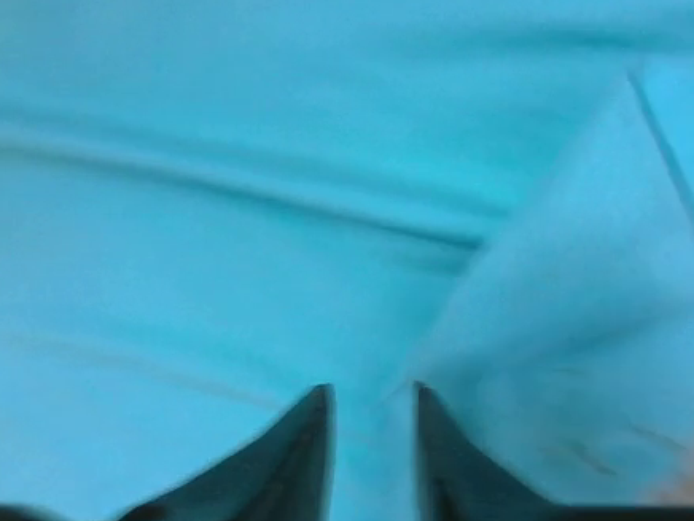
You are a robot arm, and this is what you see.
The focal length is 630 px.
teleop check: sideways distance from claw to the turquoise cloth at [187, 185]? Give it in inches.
2.6 inches left
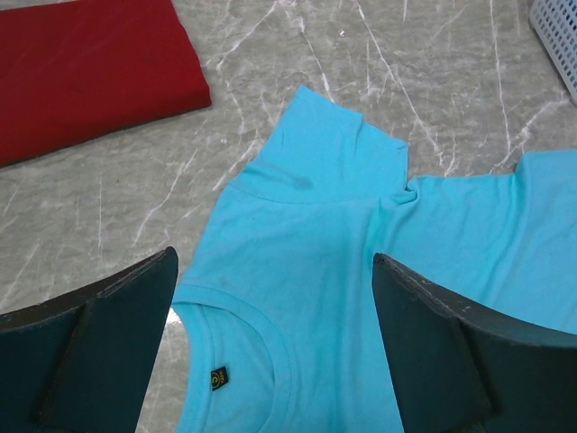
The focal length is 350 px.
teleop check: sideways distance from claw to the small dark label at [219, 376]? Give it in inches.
2.2 inches left
